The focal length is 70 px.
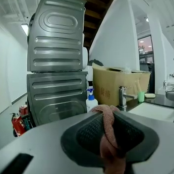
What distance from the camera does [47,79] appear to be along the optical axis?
2.004 ft

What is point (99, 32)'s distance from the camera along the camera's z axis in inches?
70.69

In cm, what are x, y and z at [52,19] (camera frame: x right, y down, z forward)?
(-35.2, -57.3, 51.4)

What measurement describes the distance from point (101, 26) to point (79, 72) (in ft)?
6.124

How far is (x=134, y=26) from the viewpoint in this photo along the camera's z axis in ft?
2.755

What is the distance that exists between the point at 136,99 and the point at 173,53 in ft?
20.870

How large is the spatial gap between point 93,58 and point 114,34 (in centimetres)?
112.3

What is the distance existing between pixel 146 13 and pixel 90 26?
159.5 cm

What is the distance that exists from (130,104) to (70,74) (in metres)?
0.587

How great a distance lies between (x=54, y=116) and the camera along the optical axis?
0.676 meters

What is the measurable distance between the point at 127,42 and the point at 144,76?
2.500 ft

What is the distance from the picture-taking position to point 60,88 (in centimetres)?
66.2

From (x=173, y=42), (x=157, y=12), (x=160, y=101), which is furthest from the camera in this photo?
(x=173, y=42)

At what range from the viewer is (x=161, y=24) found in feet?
4.221

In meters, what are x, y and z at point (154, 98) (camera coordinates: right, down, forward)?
(0.638, 0.148, 0.548)

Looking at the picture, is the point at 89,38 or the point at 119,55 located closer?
the point at 119,55

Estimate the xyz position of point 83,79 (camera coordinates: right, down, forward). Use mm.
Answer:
(-34, -75, 726)

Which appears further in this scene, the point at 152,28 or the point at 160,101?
the point at 152,28

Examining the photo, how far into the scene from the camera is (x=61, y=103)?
2.244 feet

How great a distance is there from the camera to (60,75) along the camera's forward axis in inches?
25.33

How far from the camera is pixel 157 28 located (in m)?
0.897

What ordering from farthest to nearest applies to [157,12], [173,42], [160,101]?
[173,42] > [157,12] > [160,101]

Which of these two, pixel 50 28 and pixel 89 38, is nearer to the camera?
pixel 50 28
